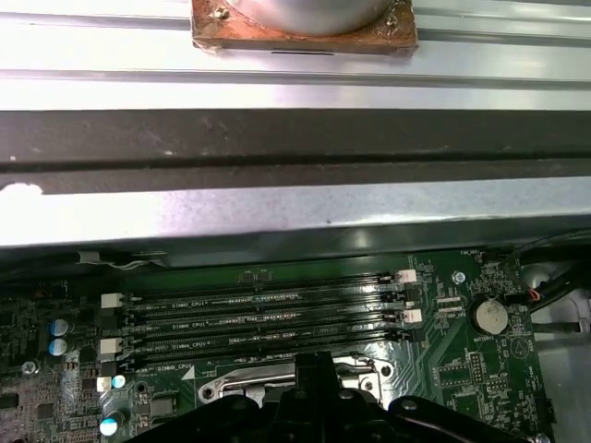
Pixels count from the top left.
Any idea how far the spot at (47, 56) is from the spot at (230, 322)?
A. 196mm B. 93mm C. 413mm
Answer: A
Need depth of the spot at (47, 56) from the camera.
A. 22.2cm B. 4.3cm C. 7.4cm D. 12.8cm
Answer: A
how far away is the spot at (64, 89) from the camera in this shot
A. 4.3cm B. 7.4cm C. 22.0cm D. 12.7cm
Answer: C
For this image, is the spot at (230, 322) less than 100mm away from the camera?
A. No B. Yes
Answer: A
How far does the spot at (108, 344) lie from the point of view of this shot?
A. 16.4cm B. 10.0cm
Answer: A
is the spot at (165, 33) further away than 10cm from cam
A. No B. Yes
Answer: B
